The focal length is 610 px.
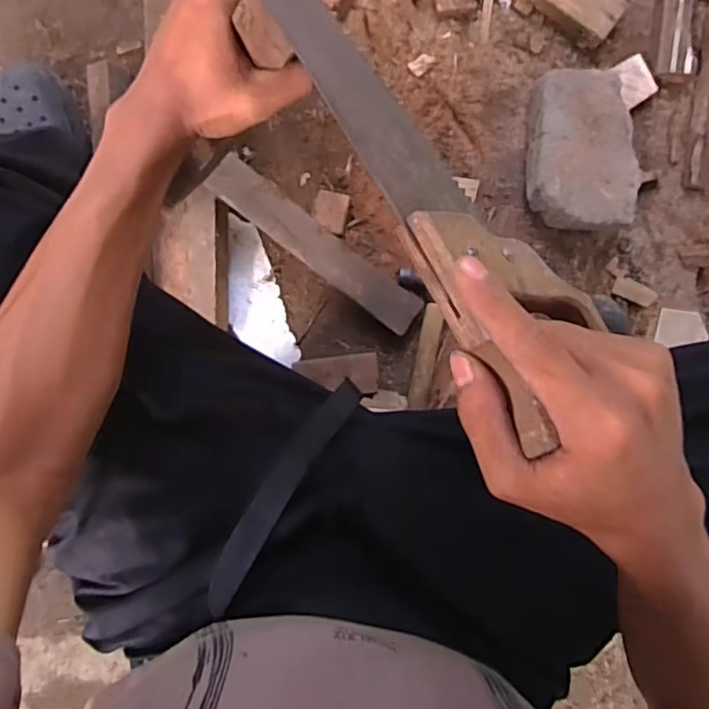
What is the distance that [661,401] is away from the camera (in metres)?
0.241

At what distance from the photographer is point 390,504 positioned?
18.82 inches

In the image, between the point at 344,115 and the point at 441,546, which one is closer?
the point at 344,115

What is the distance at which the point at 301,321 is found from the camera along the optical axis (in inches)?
34.88

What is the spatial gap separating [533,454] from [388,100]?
0.582 ft

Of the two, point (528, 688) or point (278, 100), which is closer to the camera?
point (278, 100)

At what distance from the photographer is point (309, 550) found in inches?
18.13

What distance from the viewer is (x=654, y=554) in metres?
0.286

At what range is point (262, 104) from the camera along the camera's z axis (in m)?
0.349

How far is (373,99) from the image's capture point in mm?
284

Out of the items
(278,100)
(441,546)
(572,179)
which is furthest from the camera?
(572,179)

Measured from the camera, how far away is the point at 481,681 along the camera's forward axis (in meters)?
0.394

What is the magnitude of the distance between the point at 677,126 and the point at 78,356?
0.848 m

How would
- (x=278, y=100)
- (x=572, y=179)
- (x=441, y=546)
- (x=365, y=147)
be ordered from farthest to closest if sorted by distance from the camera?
(x=572, y=179), (x=441, y=546), (x=278, y=100), (x=365, y=147)

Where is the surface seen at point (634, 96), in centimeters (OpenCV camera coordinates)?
(38.2, -35.3, 83.5)

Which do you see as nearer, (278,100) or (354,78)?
(354,78)

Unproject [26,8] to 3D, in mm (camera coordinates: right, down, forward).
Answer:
(-440, -465, 819)

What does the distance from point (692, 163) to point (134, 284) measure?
0.799 metres

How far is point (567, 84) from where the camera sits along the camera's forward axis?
78.7 cm

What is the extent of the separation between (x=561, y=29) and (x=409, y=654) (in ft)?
2.684

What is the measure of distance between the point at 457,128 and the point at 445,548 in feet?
1.985

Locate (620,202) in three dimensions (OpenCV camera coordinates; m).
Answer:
(0.349, -0.199, 0.801)

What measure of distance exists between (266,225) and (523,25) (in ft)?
1.499
